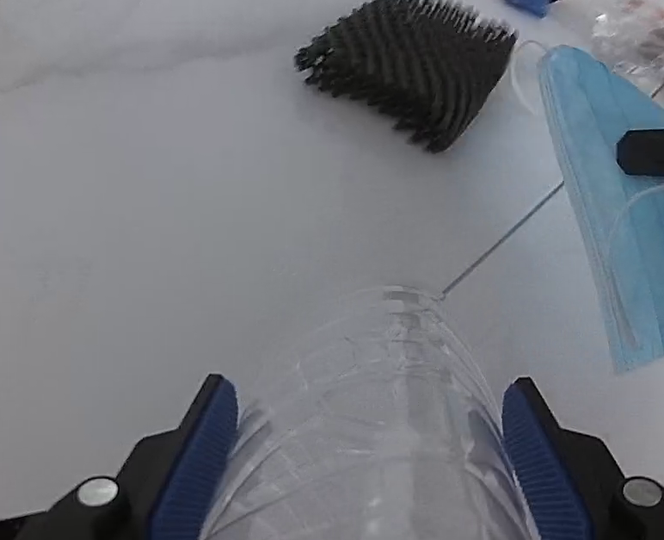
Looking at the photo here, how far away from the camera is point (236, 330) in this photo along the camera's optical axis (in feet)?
0.749

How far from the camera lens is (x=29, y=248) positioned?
24.3 centimetres

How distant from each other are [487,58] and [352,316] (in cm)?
19.3

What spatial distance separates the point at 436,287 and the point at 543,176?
10.4 cm

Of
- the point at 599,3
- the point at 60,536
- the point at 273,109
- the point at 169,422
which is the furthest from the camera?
the point at 599,3

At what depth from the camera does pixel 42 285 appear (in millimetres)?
233

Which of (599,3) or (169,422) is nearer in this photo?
(169,422)

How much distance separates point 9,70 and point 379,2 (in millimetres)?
271

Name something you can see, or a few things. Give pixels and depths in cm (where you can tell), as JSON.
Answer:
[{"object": "white round table", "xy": [76, 220], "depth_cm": 25.4}, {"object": "crushed clear plastic bottle", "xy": [378, 521]}]

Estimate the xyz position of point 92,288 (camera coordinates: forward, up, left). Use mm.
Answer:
(234, -9, 114)

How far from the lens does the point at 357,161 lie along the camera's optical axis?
0.922ft

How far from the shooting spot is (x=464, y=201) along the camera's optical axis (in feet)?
0.889

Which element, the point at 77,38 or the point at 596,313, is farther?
the point at 77,38

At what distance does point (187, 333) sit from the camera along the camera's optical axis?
226 mm

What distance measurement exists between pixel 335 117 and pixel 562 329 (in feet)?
0.562

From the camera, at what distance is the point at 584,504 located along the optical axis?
0.072 meters

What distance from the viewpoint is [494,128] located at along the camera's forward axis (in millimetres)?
301

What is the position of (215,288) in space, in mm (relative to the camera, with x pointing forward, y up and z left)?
(238, -8, 53)
